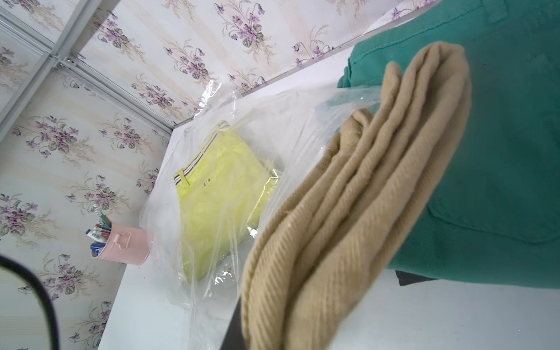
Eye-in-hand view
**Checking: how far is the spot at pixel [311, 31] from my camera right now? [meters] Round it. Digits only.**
0.55

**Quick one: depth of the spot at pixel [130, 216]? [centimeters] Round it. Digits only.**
79

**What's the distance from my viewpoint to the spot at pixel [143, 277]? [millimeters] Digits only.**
615

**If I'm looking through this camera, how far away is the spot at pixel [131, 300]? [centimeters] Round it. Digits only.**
60

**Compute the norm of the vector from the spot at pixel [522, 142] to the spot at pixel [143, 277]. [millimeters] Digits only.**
750

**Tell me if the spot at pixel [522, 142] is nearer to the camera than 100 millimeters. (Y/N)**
N

